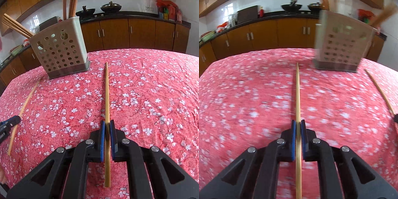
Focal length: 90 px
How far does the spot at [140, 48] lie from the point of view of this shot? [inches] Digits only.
47
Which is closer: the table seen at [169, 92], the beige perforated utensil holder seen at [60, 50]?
table
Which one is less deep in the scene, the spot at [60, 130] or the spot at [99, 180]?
spot at [99, 180]
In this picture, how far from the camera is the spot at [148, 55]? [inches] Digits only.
10
